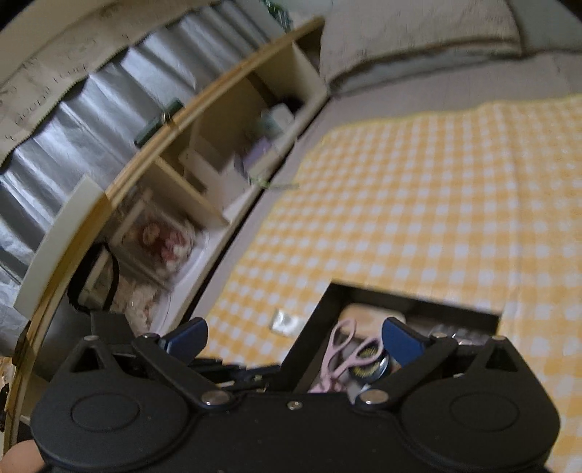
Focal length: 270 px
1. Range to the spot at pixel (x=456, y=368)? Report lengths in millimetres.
77 millimetres
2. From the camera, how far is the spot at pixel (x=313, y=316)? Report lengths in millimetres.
297 millimetres
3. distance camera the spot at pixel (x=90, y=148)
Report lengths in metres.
0.622 metres
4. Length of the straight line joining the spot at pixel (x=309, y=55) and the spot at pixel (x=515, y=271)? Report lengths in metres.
1.014 metres
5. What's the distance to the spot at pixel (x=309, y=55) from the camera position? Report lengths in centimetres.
84.5 centimetres
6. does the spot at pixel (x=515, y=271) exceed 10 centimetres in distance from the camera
yes
